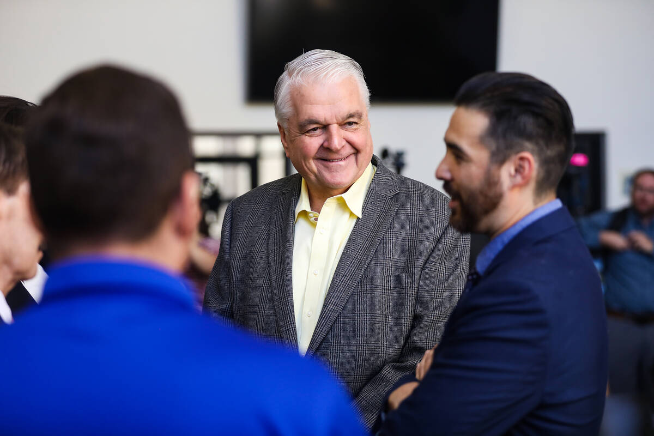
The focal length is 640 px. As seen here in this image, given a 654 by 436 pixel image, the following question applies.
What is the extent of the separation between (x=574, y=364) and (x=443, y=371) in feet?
0.69

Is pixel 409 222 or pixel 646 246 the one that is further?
pixel 646 246

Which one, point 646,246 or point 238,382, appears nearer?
point 238,382

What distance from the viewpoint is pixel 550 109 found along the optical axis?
1.12m

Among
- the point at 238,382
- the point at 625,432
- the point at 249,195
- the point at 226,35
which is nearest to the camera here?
the point at 238,382

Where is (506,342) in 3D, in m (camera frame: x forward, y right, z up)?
(1.03, 0.29, -0.20)

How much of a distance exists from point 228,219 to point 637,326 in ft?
10.6

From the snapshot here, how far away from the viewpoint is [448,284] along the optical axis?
5.35 ft

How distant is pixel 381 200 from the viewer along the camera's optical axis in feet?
5.67

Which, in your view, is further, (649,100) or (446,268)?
(649,100)

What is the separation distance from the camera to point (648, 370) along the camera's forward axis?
397 cm

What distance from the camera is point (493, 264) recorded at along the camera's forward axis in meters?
1.14

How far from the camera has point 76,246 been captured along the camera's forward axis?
25.3 inches

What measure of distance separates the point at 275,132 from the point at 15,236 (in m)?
3.48

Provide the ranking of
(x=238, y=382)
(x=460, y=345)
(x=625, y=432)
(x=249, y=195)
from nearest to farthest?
(x=238, y=382)
(x=460, y=345)
(x=249, y=195)
(x=625, y=432)

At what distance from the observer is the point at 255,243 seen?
1.79 metres

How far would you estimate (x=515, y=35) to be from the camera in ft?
16.6

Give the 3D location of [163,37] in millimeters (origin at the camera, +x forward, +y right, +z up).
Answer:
(4504, -1160, 1276)

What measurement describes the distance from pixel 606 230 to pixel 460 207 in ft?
11.6

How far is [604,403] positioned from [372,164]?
0.95 metres

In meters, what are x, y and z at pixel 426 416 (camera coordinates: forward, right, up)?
(1.06, 0.17, -0.33)

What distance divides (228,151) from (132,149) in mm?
4086

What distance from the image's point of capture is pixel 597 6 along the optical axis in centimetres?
516
